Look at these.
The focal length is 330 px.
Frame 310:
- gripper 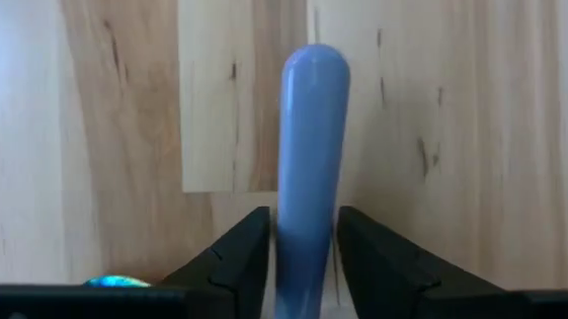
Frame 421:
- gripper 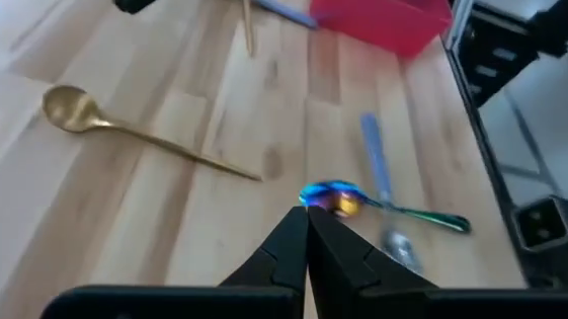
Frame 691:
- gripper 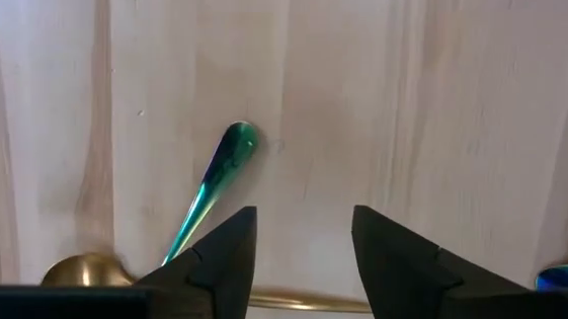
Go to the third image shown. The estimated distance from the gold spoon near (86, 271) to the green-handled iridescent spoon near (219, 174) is 9.1 cm.
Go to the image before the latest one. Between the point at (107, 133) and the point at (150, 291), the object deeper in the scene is the point at (107, 133).
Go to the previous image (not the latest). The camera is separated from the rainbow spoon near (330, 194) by 27.8 cm.
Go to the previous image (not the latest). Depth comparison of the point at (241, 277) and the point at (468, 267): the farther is the point at (468, 267).
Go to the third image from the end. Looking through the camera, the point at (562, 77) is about 9.9 cm away.
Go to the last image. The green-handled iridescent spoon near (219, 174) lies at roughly 16.2 cm from the camera.
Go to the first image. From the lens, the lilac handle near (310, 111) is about 8.0 cm away.
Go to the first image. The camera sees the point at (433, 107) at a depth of 10.2 cm.
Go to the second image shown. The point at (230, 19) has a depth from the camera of 39.8 cm.
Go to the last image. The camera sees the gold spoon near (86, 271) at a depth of 17.1 cm.
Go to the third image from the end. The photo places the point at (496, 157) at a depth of 10.1 cm.
